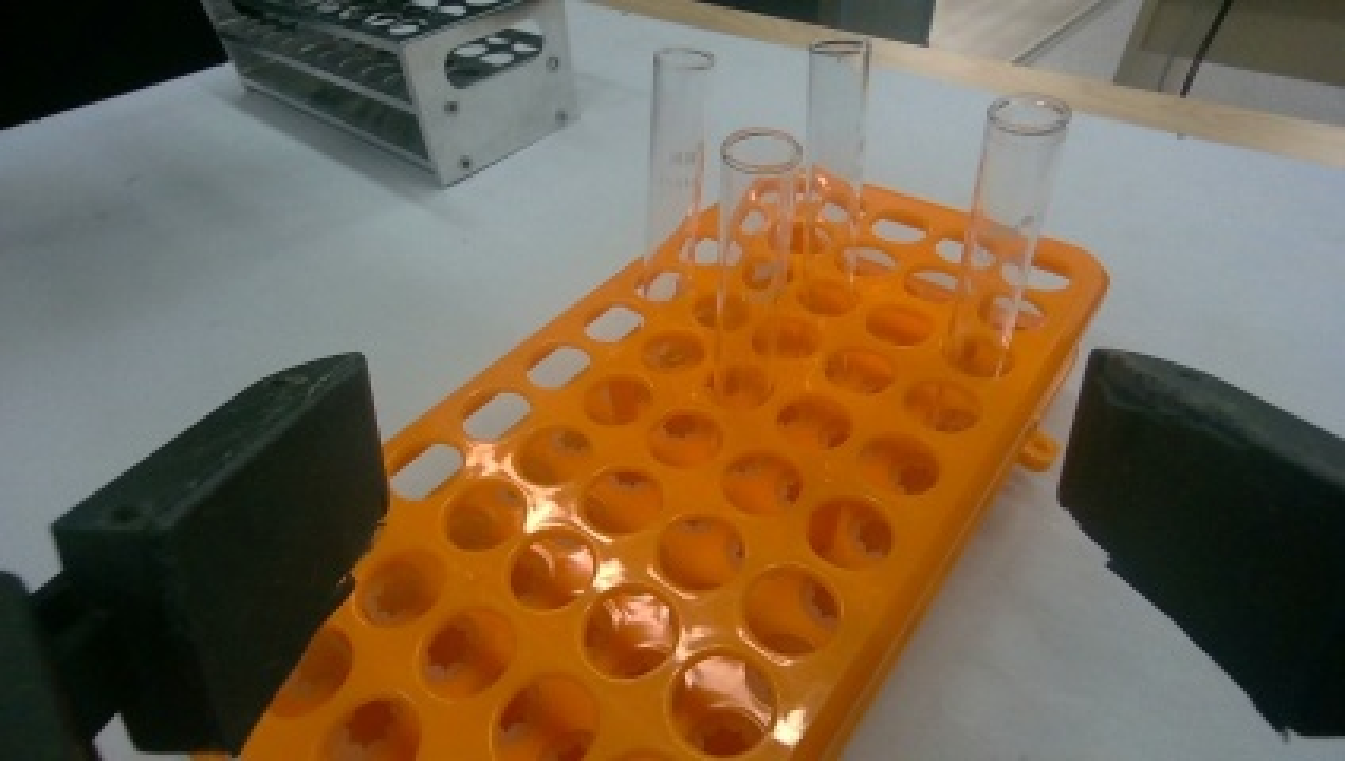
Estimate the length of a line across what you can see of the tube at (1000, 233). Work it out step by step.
Actual size ≈ 1.4 cm
Edge pixels: (967, 226), (1035, 242)
Size in pixels = √((1035 − 967)² + (242 − 226)²) = 70 px
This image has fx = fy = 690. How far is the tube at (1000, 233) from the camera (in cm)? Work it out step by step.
Depth = focal length × actual size / size in pixels = 690 × 1.4 / 70 = 13.8 cm
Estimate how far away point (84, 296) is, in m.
0.315
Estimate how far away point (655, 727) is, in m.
0.121
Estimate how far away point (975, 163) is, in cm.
34.8
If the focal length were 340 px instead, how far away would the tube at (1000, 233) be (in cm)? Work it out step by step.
Depth = focal length × actual size / size in pixels = 340 × 1.4 / 70 = 6.8 cm
